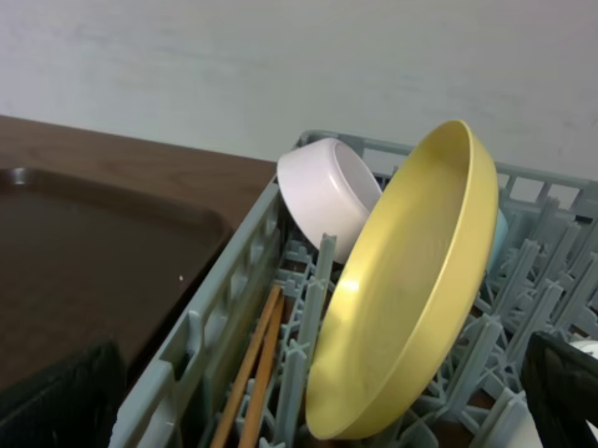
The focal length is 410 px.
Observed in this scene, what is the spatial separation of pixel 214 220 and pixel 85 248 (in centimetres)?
12.9

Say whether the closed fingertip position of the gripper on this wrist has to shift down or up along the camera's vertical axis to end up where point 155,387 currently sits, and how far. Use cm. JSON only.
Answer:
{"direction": "down", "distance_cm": 3.2}

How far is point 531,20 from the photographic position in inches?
19.18

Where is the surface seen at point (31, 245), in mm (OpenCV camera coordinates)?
(-251, 20, 388)

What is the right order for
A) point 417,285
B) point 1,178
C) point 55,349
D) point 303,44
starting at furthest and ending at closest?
point 303,44
point 1,178
point 55,349
point 417,285

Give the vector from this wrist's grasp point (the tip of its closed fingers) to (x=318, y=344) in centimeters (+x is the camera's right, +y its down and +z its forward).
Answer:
(1.1, 5.3, 19.9)

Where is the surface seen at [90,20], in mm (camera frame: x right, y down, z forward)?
(-292, -286, 574)

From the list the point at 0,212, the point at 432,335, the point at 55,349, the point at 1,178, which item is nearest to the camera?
the point at 432,335

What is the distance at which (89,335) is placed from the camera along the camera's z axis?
308mm

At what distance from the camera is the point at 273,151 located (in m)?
0.623

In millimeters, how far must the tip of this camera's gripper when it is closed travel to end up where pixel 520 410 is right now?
143

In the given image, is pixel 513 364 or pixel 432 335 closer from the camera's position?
pixel 432 335

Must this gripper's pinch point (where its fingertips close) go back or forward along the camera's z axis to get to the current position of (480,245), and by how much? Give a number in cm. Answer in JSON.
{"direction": "forward", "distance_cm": 5.1}

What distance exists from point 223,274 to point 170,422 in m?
0.080

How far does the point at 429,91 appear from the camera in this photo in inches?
21.45

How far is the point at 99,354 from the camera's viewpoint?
0.289 feet

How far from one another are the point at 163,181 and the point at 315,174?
0.282 m

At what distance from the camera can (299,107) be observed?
0.583m

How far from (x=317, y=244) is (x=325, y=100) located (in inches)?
12.35

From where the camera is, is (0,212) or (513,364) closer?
(513,364)

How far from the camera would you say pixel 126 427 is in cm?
15.2

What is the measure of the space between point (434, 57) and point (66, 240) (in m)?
0.484

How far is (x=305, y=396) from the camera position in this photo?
0.858 feet

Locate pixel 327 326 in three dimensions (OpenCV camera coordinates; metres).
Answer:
(0.021, 0.077, 0.303)

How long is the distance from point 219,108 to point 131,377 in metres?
0.426

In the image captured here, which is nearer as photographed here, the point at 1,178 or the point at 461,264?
the point at 461,264

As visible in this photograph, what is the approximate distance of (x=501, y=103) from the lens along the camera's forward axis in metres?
0.537
